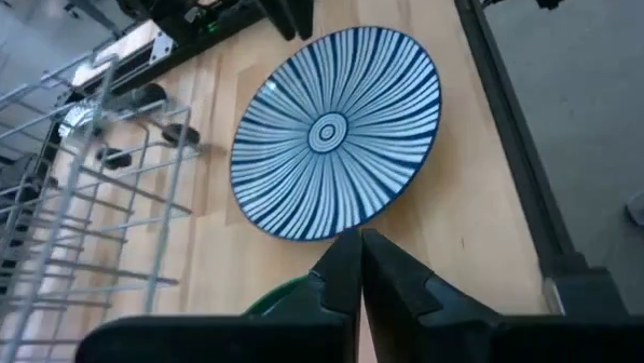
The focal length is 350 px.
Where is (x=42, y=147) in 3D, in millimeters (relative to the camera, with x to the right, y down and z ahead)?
(-521, -63, 655)

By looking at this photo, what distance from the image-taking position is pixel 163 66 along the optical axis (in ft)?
1.809

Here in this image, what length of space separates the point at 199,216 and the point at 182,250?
0.040 m

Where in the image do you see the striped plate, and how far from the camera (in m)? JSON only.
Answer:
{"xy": [337, 132], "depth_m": 0.321}

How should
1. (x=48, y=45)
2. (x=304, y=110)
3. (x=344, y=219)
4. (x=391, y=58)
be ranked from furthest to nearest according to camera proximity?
(x=48, y=45), (x=304, y=110), (x=391, y=58), (x=344, y=219)

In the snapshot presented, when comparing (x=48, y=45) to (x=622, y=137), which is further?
(x=48, y=45)

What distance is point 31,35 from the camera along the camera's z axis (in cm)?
409.9

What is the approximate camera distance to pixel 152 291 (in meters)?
0.386

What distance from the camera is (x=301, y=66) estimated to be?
363mm

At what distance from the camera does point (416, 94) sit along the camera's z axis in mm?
275

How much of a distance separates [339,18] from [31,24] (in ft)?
18.145

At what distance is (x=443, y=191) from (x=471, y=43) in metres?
0.138

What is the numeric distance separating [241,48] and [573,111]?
1020 mm

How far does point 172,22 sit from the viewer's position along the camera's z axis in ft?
1.618

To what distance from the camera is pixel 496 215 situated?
0.241 m

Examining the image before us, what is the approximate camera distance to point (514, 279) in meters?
0.221

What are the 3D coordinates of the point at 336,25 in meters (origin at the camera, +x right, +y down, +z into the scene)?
(0.016, -0.180, 0.403)

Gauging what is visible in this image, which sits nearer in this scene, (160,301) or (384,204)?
(384,204)
